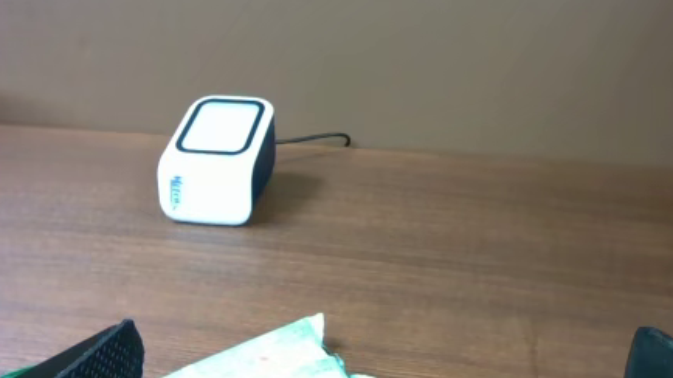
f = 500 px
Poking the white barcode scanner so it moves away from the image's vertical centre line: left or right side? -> Right
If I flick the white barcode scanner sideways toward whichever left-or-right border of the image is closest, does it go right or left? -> Left
